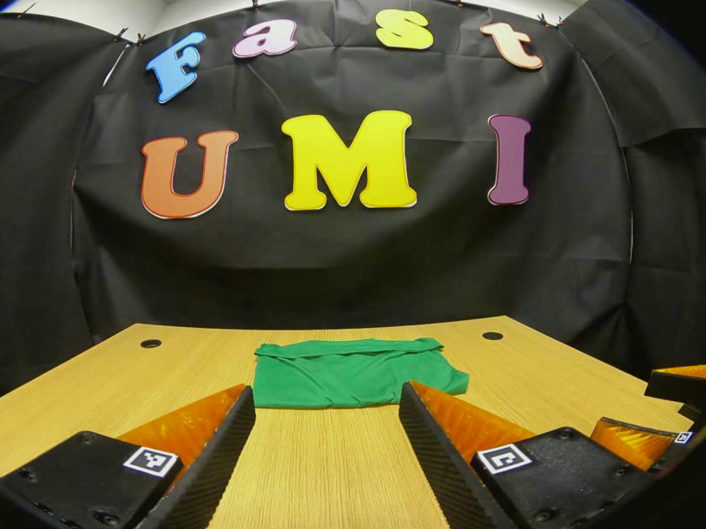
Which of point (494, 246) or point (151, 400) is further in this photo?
point (494, 246)

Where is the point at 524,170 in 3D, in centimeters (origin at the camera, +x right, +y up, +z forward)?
(56.3, 33.8, 72.3)

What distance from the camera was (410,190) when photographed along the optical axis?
0.729m

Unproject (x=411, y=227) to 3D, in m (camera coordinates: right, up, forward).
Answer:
(0.164, 0.116, 0.751)

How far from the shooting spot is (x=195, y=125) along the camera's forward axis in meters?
0.633

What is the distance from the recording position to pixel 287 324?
75.6 cm

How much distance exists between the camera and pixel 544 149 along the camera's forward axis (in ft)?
2.229

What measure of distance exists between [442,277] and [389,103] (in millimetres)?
604

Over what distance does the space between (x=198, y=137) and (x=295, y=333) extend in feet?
2.321

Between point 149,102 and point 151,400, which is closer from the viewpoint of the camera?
point 151,400

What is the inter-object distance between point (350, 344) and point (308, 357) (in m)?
0.112

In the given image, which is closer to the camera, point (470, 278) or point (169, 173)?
point (169, 173)

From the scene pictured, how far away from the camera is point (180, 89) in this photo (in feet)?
1.948

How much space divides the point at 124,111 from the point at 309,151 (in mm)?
716

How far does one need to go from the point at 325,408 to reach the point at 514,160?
0.907 meters

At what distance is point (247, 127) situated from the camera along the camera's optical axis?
665mm

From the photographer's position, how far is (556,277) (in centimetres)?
73.0

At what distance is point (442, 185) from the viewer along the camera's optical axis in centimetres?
72.5

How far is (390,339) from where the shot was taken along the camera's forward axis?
686 mm

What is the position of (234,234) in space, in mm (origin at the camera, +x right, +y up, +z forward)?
(-317, 93, 692)

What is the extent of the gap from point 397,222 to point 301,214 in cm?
26.4
